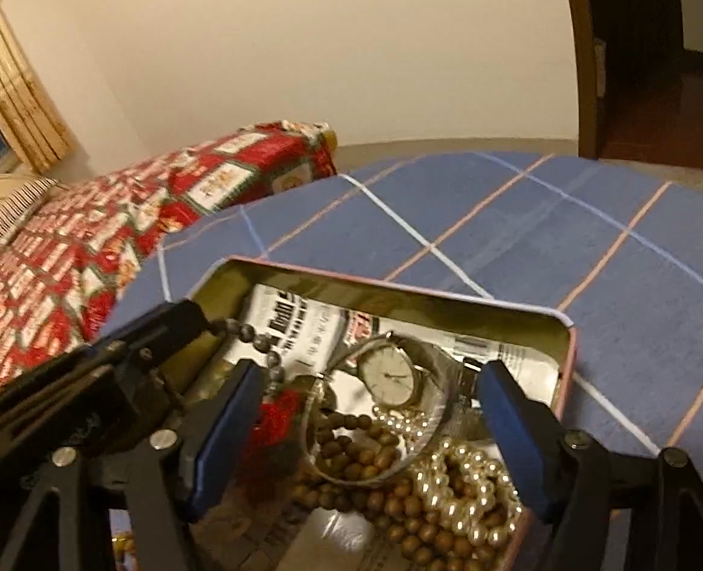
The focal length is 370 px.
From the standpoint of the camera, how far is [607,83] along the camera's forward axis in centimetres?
148.2

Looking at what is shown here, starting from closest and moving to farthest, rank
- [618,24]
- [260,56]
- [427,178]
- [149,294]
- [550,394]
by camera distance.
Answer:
1. [550,394]
2. [427,178]
3. [149,294]
4. [260,56]
5. [618,24]

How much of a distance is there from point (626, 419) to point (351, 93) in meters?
1.409

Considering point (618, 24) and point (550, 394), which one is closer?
point (550, 394)

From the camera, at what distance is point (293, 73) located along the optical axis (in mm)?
1286

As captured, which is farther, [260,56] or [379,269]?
[260,56]

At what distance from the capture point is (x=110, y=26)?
1.274 metres

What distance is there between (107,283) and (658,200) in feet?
1.650

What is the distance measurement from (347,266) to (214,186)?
0.913 ft

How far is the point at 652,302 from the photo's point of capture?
0.460 ft

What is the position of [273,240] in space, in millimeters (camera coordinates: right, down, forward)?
(-60, -34, 281)

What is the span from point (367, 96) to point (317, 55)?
25.4cm

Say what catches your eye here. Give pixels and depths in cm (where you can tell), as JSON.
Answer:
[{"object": "silver bangle", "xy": [444, 392]}, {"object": "open metal tin", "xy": [377, 287], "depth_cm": 16.3}, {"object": "round table", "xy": [618, 281], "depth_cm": 15.7}, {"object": "pearl strand", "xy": [461, 486]}, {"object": "watch", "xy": [389, 375], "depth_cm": 15.4}, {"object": "brown wooden bead bracelet", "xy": [365, 456]}]

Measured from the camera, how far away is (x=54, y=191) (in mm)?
1289

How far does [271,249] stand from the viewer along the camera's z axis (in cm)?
27.5

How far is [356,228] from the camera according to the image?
0.258m

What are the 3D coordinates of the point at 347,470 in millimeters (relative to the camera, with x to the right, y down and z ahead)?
(-2, 70, 128)

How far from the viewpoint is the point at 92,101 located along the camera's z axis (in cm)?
159.2
